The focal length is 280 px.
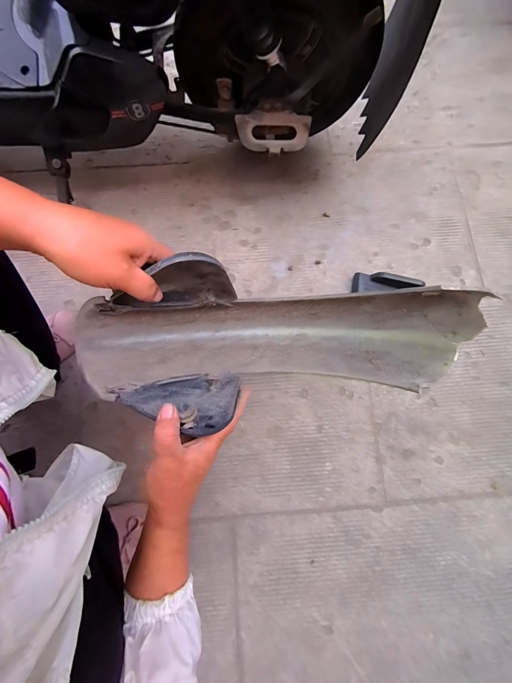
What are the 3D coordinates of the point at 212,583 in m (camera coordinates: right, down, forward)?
(-0.079, 0.439, 0.508)

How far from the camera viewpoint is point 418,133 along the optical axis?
2.293ft

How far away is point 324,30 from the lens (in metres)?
0.43

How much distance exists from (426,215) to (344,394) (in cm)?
46.6

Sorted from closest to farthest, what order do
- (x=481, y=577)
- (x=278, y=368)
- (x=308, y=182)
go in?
(x=278, y=368) < (x=481, y=577) < (x=308, y=182)

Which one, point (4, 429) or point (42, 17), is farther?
point (4, 429)

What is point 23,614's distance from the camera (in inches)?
6.54

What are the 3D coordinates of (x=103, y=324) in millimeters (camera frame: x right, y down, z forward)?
(-181, -21, 332)

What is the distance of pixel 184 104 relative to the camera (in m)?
0.52

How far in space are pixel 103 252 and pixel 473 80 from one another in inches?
41.30

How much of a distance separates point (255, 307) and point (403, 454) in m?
0.42

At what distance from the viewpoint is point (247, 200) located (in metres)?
0.66

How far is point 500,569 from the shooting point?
0.51m

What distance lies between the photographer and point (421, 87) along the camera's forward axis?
0.73 meters

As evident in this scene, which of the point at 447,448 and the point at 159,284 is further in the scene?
the point at 447,448

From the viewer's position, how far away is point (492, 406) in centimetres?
57.1

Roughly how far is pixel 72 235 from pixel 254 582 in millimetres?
611

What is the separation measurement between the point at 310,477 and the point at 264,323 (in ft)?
1.08

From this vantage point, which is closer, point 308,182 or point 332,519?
point 332,519

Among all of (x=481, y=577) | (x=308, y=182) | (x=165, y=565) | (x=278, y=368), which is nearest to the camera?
(x=165, y=565)

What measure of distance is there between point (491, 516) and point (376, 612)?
10.93 inches

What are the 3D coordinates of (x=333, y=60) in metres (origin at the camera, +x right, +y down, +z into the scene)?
(0.121, -0.439, 0.438)

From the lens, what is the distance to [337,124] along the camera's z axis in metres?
0.70
